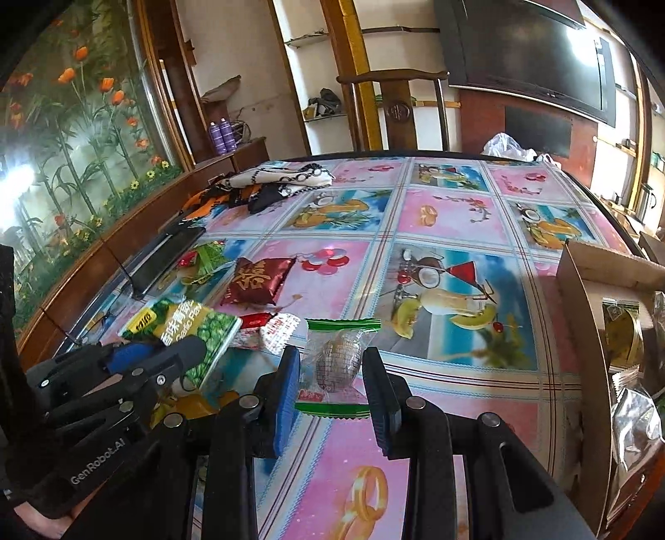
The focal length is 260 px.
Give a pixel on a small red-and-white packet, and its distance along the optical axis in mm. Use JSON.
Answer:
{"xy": [274, 326], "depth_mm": 179}

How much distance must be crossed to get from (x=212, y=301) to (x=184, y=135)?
4.918ft

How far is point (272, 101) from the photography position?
1.30 m

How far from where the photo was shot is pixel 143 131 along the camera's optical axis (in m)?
0.87

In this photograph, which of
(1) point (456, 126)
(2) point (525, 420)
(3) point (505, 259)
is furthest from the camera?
(1) point (456, 126)

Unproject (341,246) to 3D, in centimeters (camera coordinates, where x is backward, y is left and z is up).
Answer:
(-26.1, -1.4, 4.2)

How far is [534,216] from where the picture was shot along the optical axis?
244 mm

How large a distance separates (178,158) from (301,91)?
763mm

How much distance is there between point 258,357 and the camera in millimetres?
179

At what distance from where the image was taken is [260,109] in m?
1.36

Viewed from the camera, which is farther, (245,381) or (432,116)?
(432,116)

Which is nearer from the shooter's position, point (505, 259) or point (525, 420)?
point (525, 420)

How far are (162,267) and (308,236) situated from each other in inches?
8.49

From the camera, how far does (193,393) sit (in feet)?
0.54

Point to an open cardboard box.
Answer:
(582, 299)

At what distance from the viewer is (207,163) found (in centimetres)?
122.0

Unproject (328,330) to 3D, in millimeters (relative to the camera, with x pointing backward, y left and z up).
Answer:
(-126, 0, -21)

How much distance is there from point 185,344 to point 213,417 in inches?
2.64

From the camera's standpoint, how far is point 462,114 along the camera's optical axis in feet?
3.43
